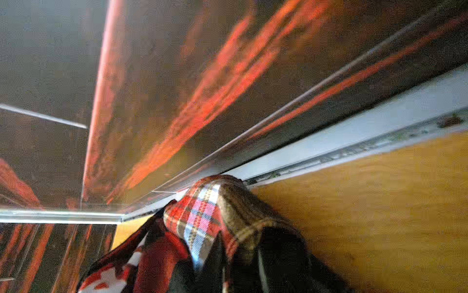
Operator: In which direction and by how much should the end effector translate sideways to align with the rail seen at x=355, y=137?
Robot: 9.8cm to the right
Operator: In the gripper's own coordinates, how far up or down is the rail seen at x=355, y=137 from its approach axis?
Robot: 3.2cm up
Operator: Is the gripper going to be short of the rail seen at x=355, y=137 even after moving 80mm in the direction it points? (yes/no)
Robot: no
